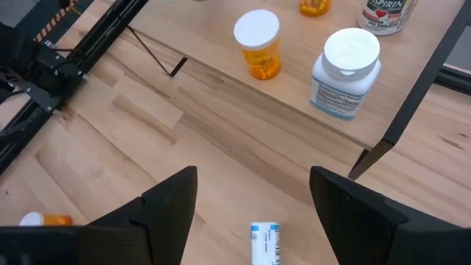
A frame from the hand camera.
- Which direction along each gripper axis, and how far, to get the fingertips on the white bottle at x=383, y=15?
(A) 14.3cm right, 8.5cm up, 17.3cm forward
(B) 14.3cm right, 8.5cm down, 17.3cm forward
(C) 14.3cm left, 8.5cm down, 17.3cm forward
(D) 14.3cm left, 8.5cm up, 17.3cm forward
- A
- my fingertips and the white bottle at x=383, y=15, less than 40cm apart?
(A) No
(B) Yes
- B
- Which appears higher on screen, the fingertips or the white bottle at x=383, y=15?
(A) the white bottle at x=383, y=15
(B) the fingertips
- A
